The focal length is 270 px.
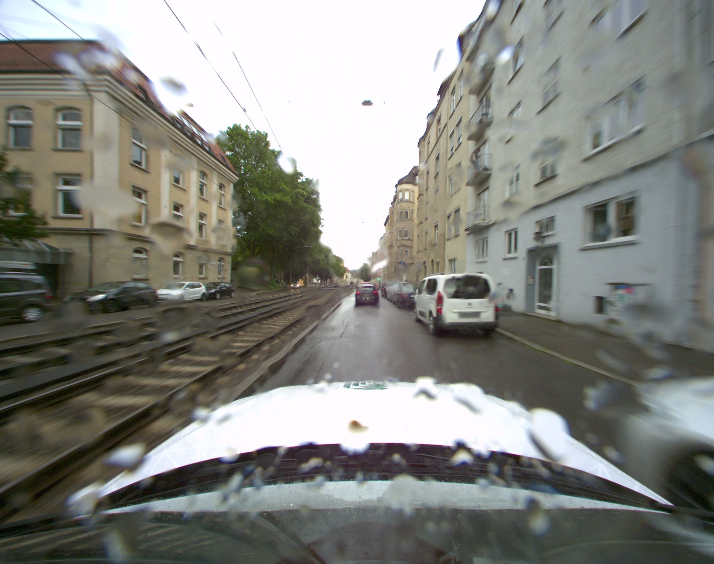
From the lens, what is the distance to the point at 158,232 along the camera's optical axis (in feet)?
69.8

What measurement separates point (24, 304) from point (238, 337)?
27.3ft

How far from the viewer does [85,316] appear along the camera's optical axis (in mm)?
11276

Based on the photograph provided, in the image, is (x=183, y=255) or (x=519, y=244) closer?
(x=519, y=244)

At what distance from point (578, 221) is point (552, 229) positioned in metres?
1.23

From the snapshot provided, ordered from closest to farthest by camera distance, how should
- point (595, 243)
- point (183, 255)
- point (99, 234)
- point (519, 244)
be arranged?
point (595, 243) < point (519, 244) < point (99, 234) < point (183, 255)

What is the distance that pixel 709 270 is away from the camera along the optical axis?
5170 millimetres

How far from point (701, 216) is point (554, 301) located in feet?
16.1

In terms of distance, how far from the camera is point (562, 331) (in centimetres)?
735

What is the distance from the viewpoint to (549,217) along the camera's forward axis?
32.4ft

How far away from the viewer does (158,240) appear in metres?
20.9

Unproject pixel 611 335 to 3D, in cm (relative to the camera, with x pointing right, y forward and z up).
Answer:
(629, 674, -138)

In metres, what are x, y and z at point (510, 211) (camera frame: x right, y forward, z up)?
(6.85, 12.33, 3.15)

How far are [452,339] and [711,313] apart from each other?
4.84m

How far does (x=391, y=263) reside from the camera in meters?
59.9

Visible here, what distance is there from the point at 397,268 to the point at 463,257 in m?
35.1

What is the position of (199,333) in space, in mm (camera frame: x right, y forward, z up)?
(-4488, 7380, -1439)

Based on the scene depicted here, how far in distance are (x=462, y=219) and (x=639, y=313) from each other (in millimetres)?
12952

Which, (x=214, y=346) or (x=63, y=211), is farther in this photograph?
(x=63, y=211)

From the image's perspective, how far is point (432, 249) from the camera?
25765 mm

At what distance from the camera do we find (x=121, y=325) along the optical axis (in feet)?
28.3

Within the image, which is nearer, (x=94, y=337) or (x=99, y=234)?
(x=94, y=337)

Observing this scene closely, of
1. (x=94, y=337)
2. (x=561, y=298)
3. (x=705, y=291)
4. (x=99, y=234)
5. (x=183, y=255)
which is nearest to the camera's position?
(x=705, y=291)
